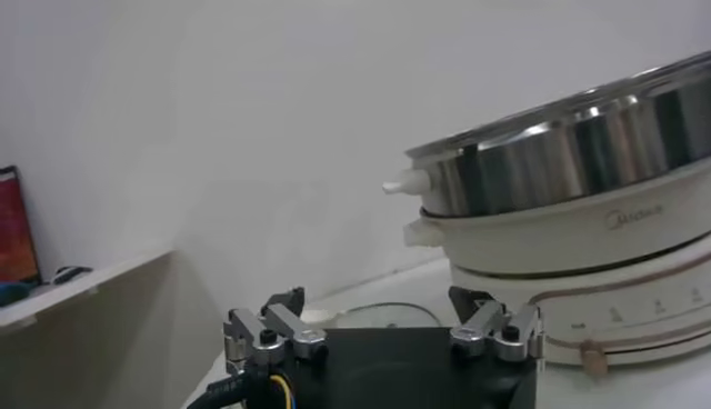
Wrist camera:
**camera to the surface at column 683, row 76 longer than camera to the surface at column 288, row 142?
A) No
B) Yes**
A

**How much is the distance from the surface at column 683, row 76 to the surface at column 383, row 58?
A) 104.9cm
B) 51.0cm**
B

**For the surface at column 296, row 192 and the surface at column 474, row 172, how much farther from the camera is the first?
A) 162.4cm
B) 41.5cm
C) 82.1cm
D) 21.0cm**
B

